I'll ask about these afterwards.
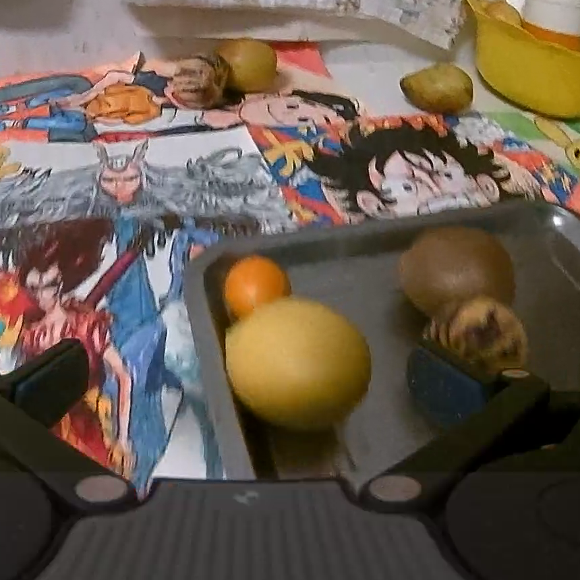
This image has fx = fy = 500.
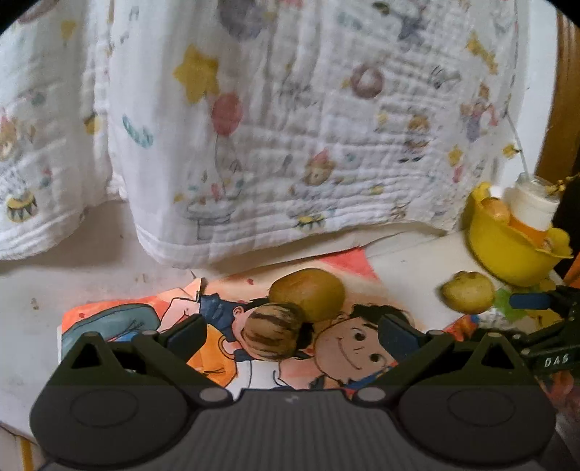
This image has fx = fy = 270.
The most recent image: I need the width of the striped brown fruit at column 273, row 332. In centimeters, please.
Roughly 4.8 centimeters.

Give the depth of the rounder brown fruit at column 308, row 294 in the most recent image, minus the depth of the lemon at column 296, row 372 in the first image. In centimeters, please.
5.6 centimeters.

